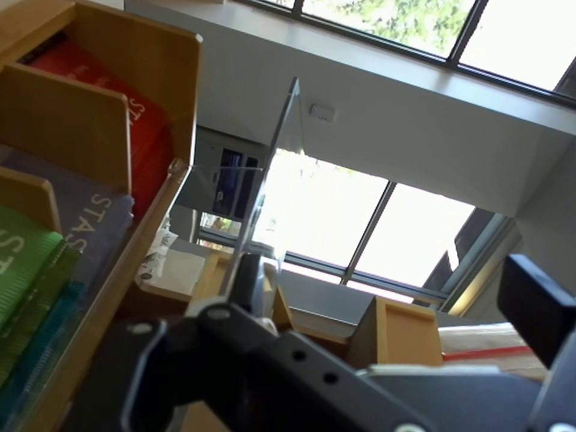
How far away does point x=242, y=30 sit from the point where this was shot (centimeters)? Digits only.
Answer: 204.5
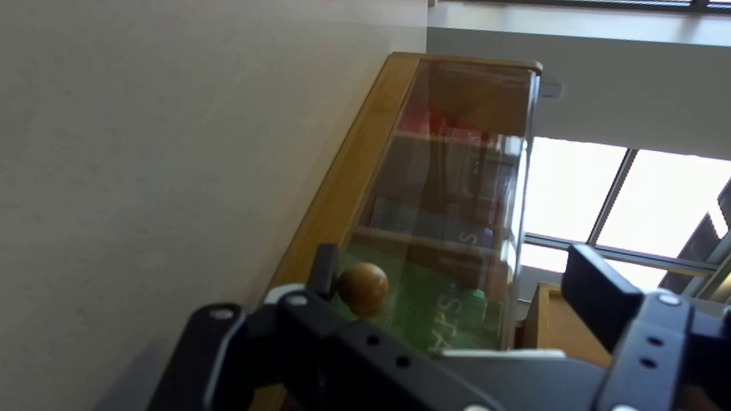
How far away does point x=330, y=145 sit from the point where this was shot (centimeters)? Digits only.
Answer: 20.1
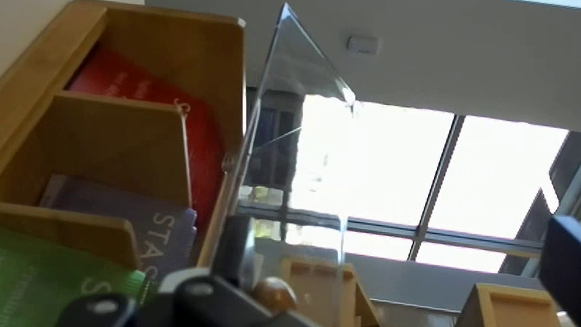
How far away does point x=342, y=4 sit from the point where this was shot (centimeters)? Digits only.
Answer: 212.4
